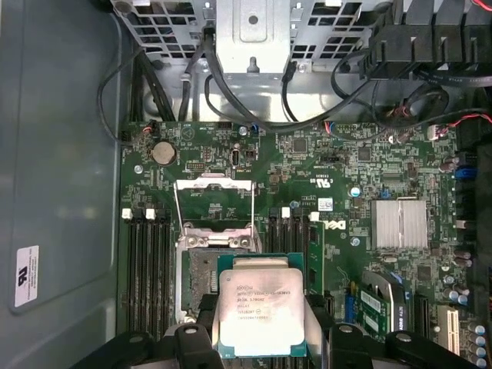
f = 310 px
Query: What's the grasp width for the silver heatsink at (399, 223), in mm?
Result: Approximately 46 millimeters
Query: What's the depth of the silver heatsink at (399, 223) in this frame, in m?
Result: Approximately 0.260 meters
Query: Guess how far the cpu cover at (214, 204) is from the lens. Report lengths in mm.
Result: Approximately 274 millimeters
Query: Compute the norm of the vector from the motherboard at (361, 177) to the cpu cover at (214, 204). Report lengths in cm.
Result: Approximately 13.4 centimeters
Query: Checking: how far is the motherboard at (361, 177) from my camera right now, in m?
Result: Approximately 0.274 meters
